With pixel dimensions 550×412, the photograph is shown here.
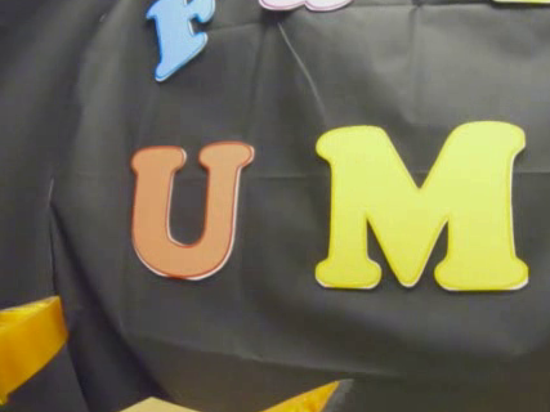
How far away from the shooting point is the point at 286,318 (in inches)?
27.85

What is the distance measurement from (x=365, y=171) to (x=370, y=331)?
11.83 inches

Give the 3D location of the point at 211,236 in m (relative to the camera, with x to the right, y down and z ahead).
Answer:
(-0.125, 0.063, 0.793)

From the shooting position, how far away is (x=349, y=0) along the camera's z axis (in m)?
0.753

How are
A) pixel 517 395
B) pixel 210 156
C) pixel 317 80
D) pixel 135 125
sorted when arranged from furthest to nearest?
pixel 135 125, pixel 210 156, pixel 317 80, pixel 517 395

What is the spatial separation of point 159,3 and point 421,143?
0.873 m

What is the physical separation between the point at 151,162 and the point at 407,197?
563mm

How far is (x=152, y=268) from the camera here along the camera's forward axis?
0.849 m

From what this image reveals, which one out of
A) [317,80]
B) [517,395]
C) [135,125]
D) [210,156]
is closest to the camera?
[517,395]

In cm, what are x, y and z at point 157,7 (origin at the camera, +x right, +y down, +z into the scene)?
(-39.0, -59.2, 100.2)

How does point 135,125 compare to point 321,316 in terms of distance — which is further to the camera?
point 135,125

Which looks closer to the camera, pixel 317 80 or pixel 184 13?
pixel 317 80

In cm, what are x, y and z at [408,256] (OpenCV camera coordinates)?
(20.9, 9.2, 62.6)

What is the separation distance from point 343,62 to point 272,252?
41.2cm

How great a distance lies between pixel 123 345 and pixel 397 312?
651 millimetres

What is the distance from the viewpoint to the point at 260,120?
789 mm

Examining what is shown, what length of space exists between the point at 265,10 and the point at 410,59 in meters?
0.368

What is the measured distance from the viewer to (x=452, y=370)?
57.5 centimetres

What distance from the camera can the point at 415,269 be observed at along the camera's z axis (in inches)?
24.38

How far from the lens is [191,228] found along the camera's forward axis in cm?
81.9

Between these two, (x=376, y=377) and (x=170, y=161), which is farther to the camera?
(x=170, y=161)

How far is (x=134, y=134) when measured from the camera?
93.2cm

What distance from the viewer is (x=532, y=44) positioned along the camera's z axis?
1.929 ft
